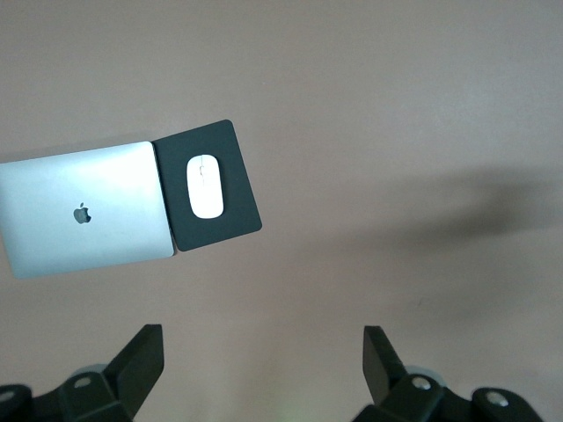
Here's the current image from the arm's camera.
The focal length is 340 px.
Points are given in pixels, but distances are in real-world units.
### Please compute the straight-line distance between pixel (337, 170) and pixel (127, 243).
40.4 centimeters

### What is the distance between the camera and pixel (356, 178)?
62.5 centimeters

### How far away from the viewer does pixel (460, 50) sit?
59.9 centimeters

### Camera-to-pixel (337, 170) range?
62.2 centimeters

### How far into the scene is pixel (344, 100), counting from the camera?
60.6 centimeters

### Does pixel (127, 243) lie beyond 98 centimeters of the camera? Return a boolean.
false

